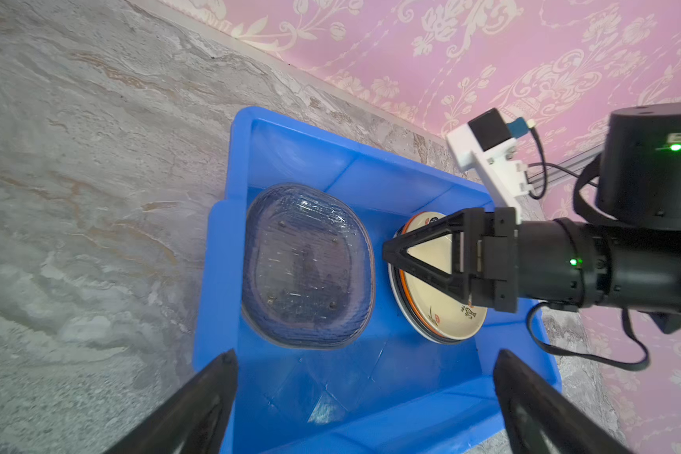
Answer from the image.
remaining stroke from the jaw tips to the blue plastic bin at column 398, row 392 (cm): 11.2
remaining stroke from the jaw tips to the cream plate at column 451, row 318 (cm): 17.4
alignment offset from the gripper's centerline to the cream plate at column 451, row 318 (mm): right: 105, down: 166
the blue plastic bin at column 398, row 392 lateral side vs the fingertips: right
